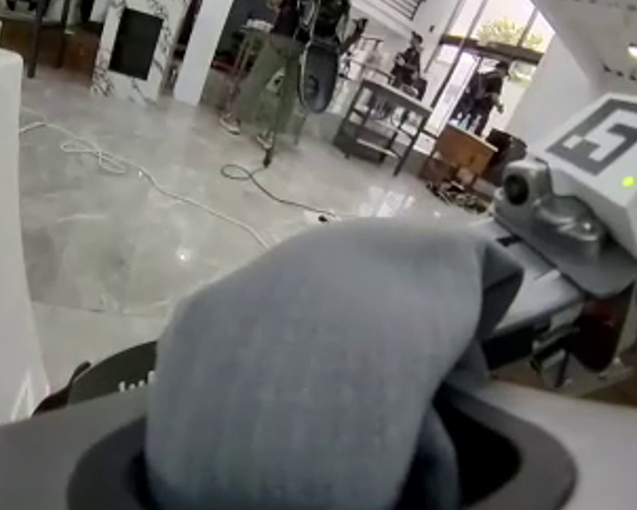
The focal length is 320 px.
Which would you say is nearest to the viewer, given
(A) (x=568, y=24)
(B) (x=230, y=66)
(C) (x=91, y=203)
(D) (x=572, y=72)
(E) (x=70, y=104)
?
(C) (x=91, y=203)

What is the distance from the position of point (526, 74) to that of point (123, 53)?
251.39 inches

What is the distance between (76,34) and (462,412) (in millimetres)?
2808

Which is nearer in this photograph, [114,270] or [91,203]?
[114,270]

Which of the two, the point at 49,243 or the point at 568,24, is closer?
the point at 49,243

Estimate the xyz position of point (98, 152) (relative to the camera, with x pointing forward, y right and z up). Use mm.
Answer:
(1108, -910, 403)

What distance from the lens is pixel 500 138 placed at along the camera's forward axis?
4.264 meters

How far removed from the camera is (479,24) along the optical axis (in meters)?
5.422

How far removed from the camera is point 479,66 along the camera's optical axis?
5.572 m

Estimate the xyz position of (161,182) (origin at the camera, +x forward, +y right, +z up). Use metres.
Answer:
(1.155, -0.622, 0.278)

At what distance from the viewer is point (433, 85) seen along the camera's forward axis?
6.518m

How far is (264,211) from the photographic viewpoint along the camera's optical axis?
133.3cm

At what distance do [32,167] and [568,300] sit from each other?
136.1 cm

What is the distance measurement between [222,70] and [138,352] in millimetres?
2671

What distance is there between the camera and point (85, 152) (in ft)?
3.512

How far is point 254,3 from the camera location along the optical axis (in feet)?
6.849

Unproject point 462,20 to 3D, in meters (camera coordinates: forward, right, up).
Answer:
(5.724, 3.341, 5.255)

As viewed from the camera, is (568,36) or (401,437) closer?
(401,437)

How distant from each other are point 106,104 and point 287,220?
1325 millimetres

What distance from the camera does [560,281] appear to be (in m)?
0.119

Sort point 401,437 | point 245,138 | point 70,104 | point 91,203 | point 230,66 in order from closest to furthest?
point 401,437, point 91,203, point 70,104, point 245,138, point 230,66

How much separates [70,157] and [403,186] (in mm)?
2509

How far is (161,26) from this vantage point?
4.928 ft
